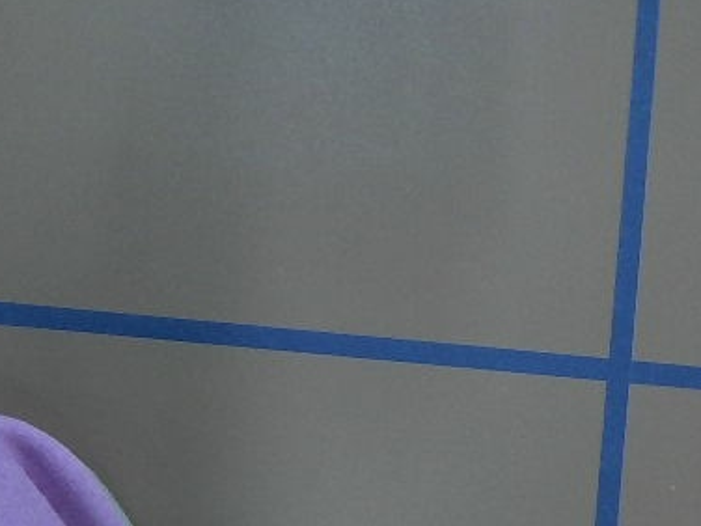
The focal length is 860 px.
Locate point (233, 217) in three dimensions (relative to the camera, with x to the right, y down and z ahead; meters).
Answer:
(-0.052, -0.020, 0.381)

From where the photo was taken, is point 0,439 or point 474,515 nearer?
point 0,439

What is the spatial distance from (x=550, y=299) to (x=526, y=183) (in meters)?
0.052

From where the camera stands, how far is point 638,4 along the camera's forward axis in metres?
0.402

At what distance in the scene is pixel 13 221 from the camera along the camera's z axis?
0.375 m

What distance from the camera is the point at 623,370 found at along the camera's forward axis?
0.385m

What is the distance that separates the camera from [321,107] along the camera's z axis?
38.8 cm

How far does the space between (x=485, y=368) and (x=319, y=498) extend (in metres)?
0.093

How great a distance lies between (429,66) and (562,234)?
0.095m

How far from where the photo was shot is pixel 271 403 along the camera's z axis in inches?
14.71

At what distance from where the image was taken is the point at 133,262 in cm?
37.6

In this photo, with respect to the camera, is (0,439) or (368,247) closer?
(0,439)

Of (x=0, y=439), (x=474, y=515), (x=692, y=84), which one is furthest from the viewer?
(x=692, y=84)

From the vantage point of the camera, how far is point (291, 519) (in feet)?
1.212

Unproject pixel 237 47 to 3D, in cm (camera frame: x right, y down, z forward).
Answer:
(-5.0, -9.6, 38.9)

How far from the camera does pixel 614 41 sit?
0.399 meters

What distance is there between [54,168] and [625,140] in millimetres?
254

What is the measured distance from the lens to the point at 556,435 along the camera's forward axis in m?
0.380

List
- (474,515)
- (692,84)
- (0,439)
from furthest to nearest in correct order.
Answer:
(692,84)
(474,515)
(0,439)

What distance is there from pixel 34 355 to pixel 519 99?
24.2 cm

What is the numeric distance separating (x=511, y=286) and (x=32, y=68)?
233 millimetres

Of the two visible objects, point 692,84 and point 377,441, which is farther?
point 692,84

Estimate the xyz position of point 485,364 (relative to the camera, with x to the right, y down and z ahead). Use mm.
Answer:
(59, 45, 381)
